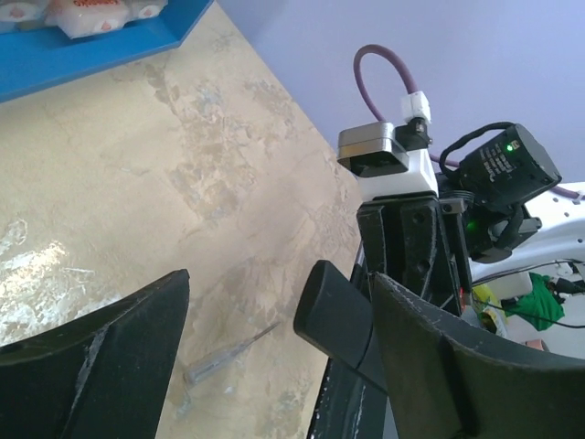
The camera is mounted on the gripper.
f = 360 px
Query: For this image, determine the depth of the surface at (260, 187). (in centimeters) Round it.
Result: ~50 cm
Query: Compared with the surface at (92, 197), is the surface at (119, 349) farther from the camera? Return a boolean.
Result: False
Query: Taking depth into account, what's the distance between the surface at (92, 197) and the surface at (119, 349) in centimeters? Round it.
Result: ~27 cm
